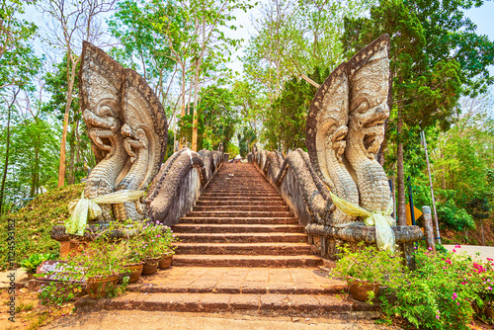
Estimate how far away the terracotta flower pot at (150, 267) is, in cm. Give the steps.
Endpoints: (141, 274), (159, 258)
Physical size ≈ 30.6 cm
Apparent size = √((159 − 141)² + (274 − 258)²) = 24 px
Focal length ≈ 240 px
Distance = focal length × physical size ÷ apparent size = 240 × 30.6 ÷ 24 = 306.0 cm
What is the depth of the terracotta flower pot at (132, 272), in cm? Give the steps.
Endpoints: (133, 263), (133, 282)
Physical size ≈ 22.5 cm
Apparent size = 282 − 263 = 19 px
Distance = focal length × physical size ÷ apparent size = 240 × 22.5 ÷ 19 = 284.2 cm
